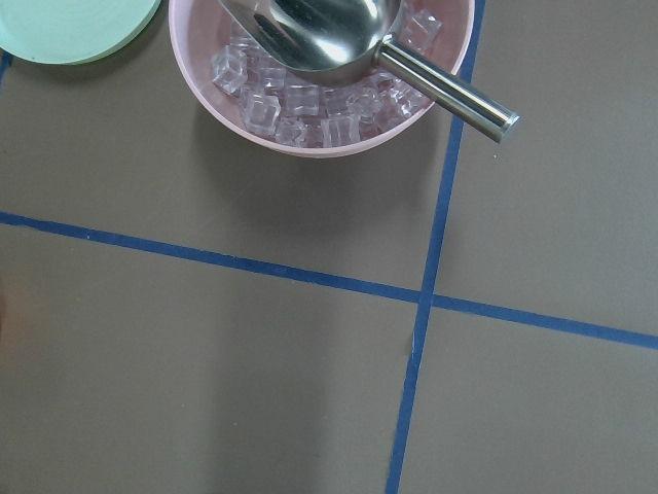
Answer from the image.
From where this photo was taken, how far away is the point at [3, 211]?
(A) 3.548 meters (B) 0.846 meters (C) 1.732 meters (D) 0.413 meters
D
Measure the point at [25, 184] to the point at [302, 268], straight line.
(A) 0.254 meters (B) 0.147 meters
A
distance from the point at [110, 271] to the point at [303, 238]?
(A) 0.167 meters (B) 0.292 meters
A
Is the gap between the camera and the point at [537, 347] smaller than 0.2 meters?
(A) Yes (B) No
B
